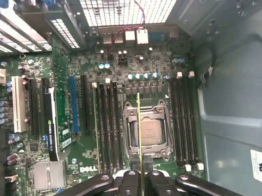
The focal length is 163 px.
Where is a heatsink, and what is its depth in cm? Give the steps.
Pixel: (49, 176)
Edges: (33, 177), (65, 173)
Size in pixels = sqrt((65 - 33)^2 + (177 - 173)^2) = 32 px
Physical size: about 4.6 cm
Depth = focal length * physical size / size in pixels = 163 * 4.6 / 32 = 23.4 cm
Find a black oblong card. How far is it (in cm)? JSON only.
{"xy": [51, 123], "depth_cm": 19.1}
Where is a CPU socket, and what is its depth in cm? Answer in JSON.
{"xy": [148, 133], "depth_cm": 26.0}
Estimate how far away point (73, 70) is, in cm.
26.5
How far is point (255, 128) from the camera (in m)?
0.16
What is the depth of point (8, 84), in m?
0.25
